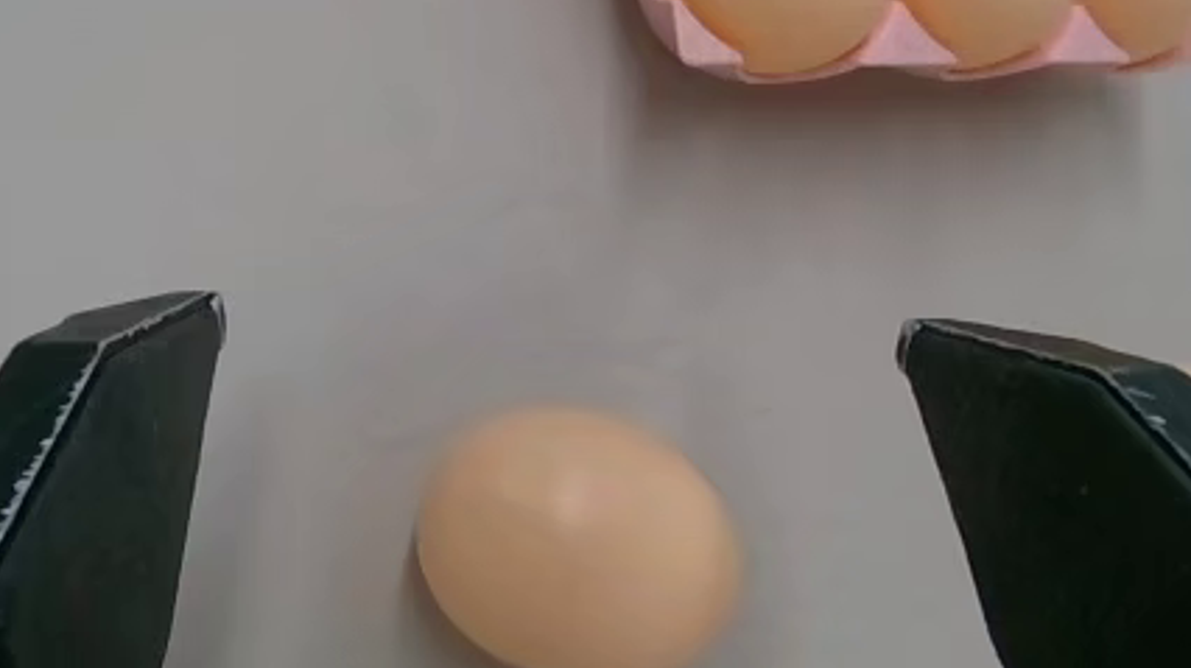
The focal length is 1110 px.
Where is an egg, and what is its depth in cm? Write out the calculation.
Location: (574, 546)
Edges: (428, 488), (730, 608)
Span in pixels = sqrt((730 - 428)^2 + (608 - 488)^2) = 325 px
Real span ≈ 4.2 cm
Distance from the camera = focal length * real span / span in pixels = 1110 * 4.2 / 325 = 14.3 cm
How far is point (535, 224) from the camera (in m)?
0.18
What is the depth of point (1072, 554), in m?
0.08
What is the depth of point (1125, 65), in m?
0.22
